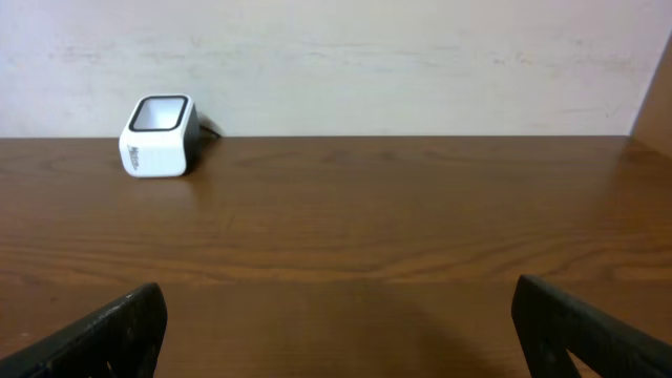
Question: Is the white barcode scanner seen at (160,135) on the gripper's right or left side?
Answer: Left.

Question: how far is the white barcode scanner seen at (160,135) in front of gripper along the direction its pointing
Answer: Around 37.3 centimetres.

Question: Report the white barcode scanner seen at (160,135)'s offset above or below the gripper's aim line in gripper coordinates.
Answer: Down by 5.6 centimetres.

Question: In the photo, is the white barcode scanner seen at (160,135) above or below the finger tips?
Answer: Above.

